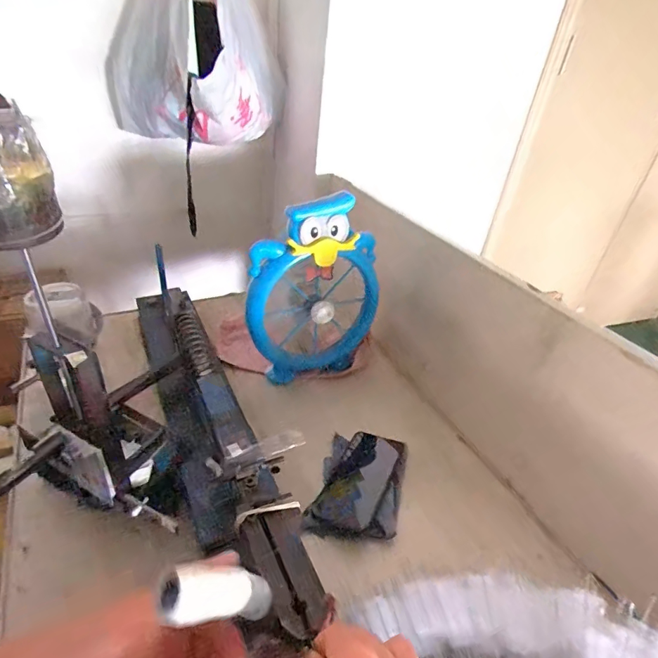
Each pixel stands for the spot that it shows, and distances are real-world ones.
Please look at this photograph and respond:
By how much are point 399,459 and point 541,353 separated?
24.5cm

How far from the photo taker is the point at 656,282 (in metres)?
2.373

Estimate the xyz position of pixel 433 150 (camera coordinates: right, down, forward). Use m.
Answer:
(0.320, -0.549, 1.333)

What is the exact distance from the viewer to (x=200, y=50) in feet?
2.315

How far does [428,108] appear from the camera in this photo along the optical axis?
121.6 centimetres

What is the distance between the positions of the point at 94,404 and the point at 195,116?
58.6 cm

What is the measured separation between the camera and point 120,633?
0.268 meters

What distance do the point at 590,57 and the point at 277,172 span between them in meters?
1.166

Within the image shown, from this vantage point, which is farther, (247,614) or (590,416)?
(590,416)

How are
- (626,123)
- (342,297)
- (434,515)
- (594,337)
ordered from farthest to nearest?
(626,123) → (342,297) → (434,515) → (594,337)

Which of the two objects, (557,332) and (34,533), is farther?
(34,533)

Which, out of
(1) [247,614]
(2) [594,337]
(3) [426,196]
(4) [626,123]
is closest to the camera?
(1) [247,614]

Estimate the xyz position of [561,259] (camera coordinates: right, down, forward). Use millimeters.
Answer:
(1121, -334, 2099)

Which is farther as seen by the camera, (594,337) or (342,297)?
(342,297)

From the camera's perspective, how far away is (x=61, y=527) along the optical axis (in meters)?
0.599

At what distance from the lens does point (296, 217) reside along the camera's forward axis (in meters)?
0.626

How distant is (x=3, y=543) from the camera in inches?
22.70

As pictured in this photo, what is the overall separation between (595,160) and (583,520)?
177.5cm

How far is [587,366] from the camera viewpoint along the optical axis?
1.640 ft

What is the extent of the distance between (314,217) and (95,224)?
2.754 ft

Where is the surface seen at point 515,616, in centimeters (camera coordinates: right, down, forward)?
(15.3, 23.5, 35.5)

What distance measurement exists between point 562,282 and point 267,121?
5.729 feet

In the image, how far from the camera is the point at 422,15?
1.019 m
